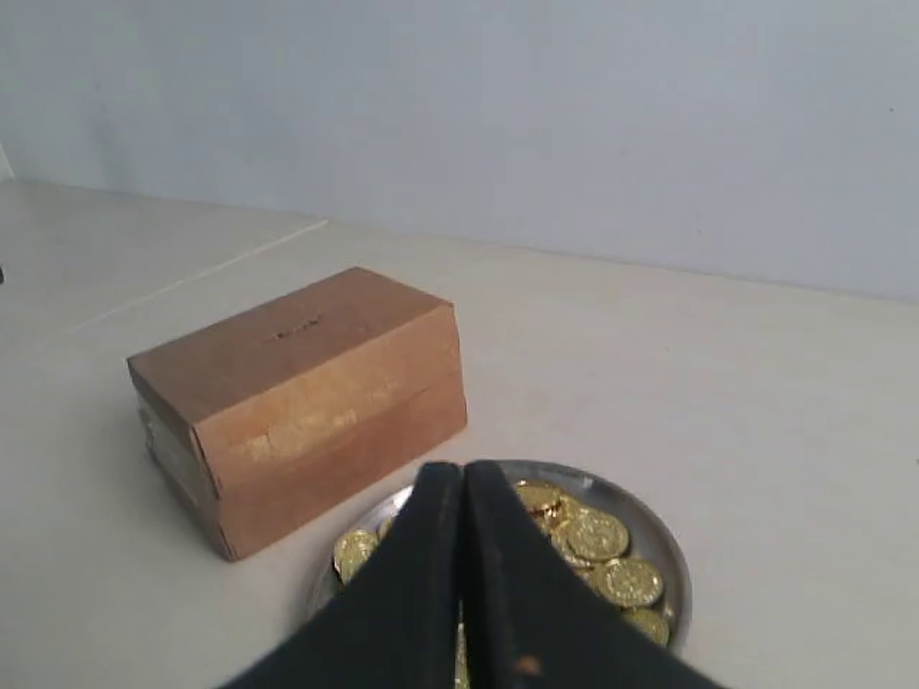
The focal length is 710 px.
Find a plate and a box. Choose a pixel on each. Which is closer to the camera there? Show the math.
Plate: at (655, 546), depth ≈ 39.3 cm
Box: at (292, 402), depth ≈ 43.7 cm
Depths: 39.3 < 43.7
Answer: plate
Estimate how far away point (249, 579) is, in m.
0.433
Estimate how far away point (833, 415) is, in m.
0.494
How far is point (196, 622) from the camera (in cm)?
40.9
